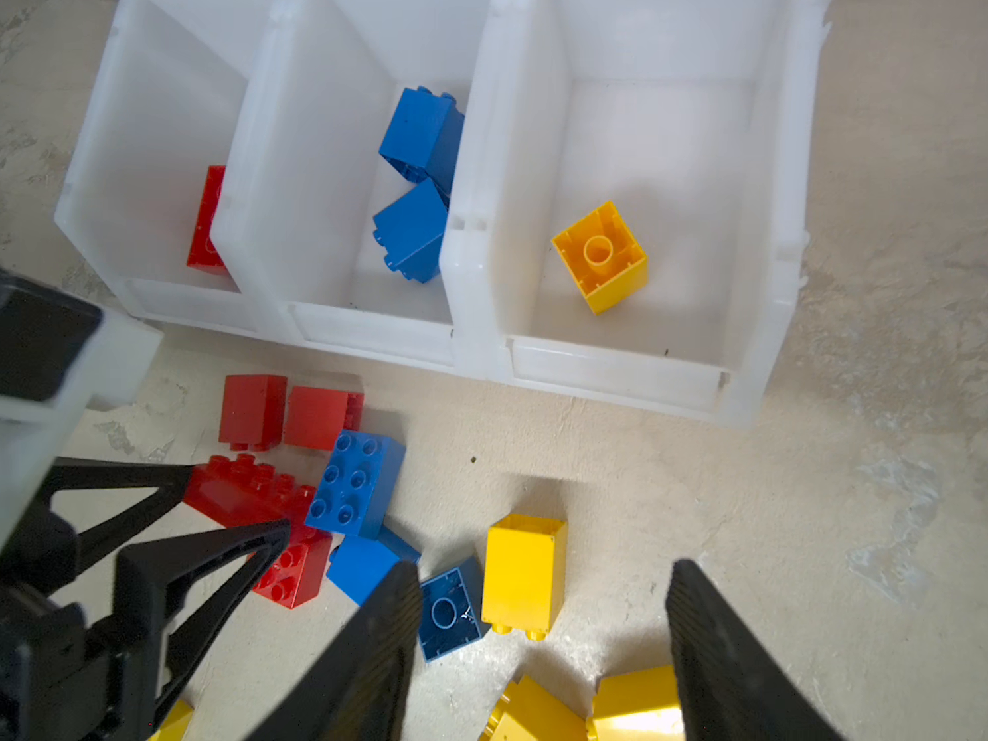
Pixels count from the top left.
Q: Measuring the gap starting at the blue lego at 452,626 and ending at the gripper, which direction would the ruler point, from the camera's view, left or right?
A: Right
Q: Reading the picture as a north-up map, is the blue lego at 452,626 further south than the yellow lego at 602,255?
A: Yes
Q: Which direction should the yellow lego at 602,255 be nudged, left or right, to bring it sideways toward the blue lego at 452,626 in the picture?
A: Left
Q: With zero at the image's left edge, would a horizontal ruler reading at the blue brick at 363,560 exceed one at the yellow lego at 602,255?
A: No
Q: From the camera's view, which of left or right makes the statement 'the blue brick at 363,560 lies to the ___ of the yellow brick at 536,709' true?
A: Left
